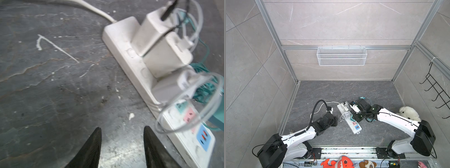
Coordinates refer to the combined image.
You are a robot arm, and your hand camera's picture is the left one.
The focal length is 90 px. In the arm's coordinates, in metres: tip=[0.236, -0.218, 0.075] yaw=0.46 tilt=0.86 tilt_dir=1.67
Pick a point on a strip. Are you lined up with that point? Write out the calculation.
Strip: pixel (119, 38)
Going straight down, the gripper lands at: (106, 126)
Offset right in the picture ≈ 0.008 m
Offset up in the picture ≈ 0.137 m
Picture right, in the arm's axes = (cos(yaw), sin(yaw)) = (cos(0.46), sin(0.46)) = (0.896, 0.444)
Picture up, in the arm's axes = (-sin(yaw), cos(yaw)) = (-0.444, 0.896)
Move = offset right × picture right + offset up × picture up = 0.008 × (0.896, 0.444) + 0.137 × (-0.444, 0.896) = (-0.054, 0.126) m
New position = tip + move = (0.236, -0.218) + (-0.054, 0.126) = (0.182, -0.092) m
Length of the move = √((-0.054)² + 0.126²) = 0.137 m
Lined up (within 0.02 m)? 0.137 ≥ 0.02, so no
